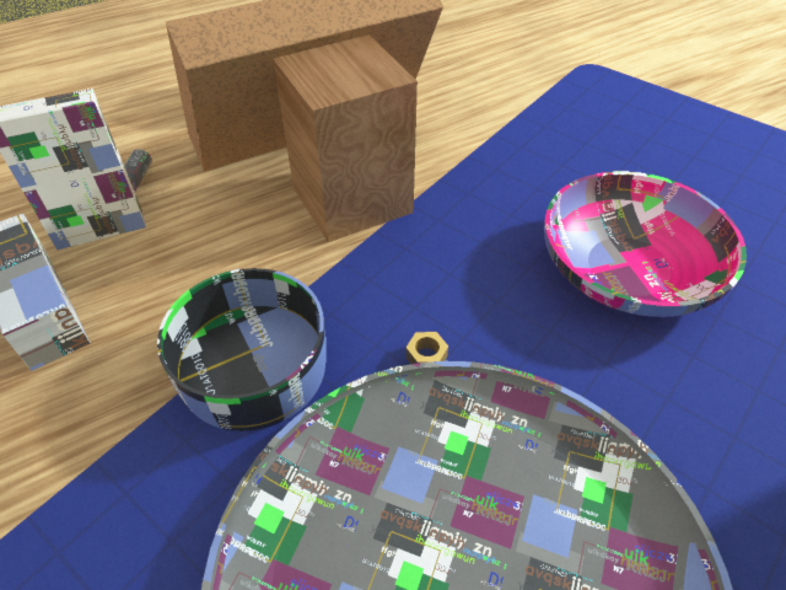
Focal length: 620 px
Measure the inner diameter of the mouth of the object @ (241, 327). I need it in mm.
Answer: 77
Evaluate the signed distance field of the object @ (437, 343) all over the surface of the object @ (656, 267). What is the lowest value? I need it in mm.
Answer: 78
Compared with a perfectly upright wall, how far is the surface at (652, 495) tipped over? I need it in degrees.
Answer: 64
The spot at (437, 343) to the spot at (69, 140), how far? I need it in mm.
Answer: 231
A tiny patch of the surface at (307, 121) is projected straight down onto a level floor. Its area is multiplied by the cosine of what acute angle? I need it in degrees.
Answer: 90
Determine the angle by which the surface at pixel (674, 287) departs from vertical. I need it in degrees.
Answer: 69
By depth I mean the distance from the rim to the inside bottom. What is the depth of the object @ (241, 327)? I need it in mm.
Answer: 28
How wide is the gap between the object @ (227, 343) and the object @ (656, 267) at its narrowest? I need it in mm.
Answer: 133
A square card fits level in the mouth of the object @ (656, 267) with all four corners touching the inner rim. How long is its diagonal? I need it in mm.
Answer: 105
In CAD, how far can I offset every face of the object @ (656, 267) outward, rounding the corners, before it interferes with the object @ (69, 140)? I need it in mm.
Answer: 249
